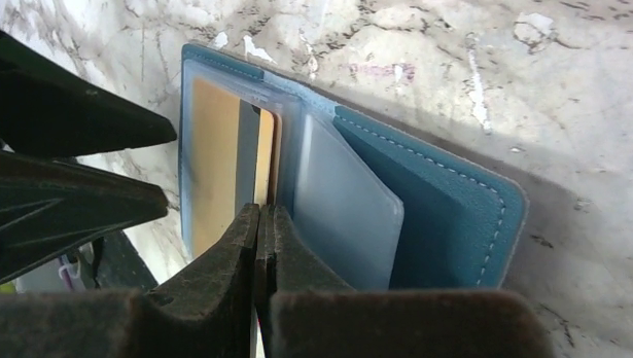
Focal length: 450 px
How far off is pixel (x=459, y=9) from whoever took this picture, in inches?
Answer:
4.2 inches
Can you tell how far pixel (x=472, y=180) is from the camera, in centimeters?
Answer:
10.5 centimeters
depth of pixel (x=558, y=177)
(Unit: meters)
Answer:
0.099 meters
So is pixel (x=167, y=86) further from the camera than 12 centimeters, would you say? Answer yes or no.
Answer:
yes
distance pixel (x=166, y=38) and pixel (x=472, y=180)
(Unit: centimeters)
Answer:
16.6 centimeters
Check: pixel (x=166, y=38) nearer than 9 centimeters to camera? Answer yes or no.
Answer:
no
